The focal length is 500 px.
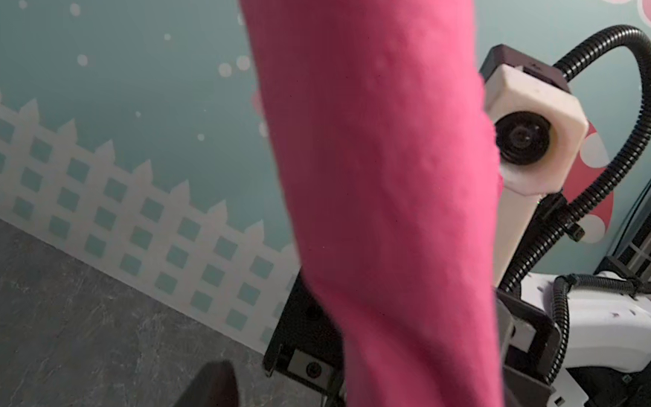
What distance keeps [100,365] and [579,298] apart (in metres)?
0.534

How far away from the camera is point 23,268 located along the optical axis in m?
0.695

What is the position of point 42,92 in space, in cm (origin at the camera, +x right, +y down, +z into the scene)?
(-40.1, -15.1, 70.8)

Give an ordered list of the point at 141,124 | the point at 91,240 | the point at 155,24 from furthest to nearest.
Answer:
the point at 91,240
the point at 141,124
the point at 155,24

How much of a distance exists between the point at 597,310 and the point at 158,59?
57.6 cm

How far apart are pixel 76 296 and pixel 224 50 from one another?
360mm

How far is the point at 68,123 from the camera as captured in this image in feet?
2.368

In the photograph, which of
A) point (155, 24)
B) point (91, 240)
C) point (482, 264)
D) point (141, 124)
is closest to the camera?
point (482, 264)

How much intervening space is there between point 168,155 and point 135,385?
0.894ft

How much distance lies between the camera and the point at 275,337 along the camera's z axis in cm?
20.5

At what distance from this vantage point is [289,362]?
205 millimetres

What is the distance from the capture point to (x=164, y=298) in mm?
821

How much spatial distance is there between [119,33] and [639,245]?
74.7cm

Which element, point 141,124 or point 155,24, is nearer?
point 155,24

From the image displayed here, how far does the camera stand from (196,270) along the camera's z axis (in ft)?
2.596

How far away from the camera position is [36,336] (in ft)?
2.078

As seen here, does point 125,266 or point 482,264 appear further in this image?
point 125,266

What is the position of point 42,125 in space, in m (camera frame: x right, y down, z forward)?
(-0.408, -0.111, 0.728)

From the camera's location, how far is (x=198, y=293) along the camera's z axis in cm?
80.7

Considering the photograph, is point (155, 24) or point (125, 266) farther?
point (125, 266)

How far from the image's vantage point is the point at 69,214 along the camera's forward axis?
30.78 inches

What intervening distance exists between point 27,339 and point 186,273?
0.222 m

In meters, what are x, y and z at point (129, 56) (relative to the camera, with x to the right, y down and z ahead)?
(-0.267, -0.191, 0.671)
